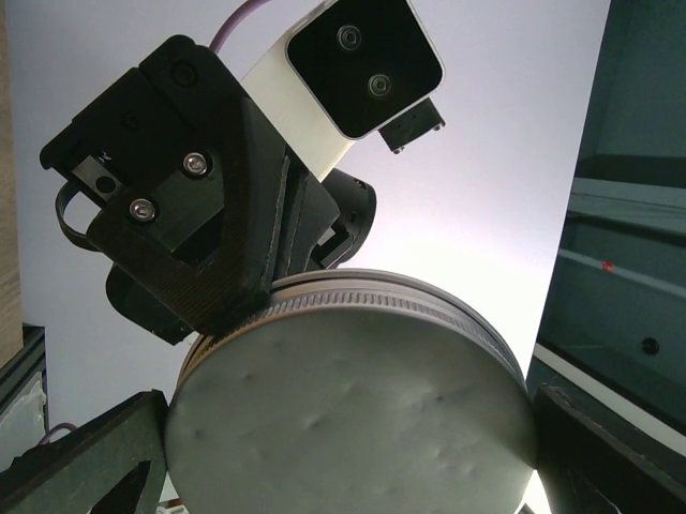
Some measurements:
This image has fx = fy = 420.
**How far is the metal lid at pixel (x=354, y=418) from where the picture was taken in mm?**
85 mm

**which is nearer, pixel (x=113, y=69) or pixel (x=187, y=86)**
pixel (x=187, y=86)

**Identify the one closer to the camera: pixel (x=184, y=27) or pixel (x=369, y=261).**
pixel (x=184, y=27)

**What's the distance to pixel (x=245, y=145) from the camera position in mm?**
110 mm

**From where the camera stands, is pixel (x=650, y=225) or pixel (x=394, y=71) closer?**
pixel (x=394, y=71)

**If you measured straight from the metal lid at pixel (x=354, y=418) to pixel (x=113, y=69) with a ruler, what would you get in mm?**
663 mm

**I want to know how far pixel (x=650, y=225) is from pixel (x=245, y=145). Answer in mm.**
2519 mm

